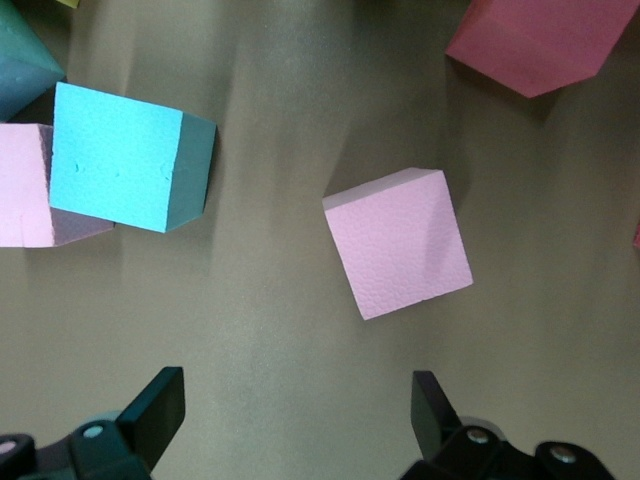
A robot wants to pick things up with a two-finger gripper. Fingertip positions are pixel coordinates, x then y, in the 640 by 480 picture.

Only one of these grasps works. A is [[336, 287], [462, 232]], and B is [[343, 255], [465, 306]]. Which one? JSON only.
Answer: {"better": "A", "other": "finger_hits_object"}

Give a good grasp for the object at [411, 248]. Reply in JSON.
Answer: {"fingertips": [[323, 259], [460, 212]]}

